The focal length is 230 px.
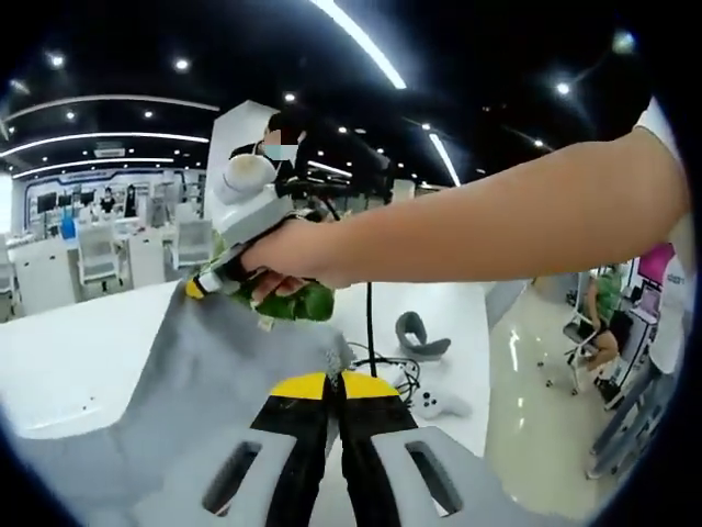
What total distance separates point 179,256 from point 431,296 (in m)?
2.396

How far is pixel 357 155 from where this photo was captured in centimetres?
176.3

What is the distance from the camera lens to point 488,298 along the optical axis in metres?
1.085

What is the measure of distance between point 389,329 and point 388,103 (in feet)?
10.633

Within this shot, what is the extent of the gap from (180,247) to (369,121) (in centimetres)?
325.7

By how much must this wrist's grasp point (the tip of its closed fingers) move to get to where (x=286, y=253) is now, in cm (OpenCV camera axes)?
(-4.7, -6.3, 6.6)

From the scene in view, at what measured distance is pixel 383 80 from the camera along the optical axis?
7.173 ft

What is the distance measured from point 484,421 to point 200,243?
2.684m

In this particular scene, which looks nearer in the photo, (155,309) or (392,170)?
(155,309)

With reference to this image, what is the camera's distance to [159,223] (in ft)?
7.223

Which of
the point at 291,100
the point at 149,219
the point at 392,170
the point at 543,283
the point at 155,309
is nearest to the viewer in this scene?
the point at 155,309

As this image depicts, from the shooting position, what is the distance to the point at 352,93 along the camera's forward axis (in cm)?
251.9

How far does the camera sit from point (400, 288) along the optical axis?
1167 millimetres

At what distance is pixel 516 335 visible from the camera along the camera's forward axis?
7.792 ft

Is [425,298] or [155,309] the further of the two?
[425,298]

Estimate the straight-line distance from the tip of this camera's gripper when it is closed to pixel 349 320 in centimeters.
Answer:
64.9

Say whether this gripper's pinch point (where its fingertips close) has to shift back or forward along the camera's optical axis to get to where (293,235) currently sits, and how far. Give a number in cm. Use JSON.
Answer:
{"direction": "forward", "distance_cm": 6.8}

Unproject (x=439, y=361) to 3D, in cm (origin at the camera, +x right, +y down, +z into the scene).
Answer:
(25.6, 25.6, 57.0)

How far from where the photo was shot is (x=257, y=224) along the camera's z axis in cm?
19.4

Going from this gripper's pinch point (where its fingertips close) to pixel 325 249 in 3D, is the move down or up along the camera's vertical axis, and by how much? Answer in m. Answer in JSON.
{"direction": "up", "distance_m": 0.065}

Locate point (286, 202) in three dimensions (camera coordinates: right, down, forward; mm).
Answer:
(-56, -62, 207)

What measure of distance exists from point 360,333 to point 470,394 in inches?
14.54

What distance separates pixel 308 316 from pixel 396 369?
22.1 cm

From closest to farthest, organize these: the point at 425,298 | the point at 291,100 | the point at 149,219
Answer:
the point at 425,298 < the point at 149,219 < the point at 291,100

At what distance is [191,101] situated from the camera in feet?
7.313

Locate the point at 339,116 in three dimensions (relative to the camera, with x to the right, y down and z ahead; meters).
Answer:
(-0.110, -2.408, 3.145)

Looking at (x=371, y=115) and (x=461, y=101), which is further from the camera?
(x=371, y=115)
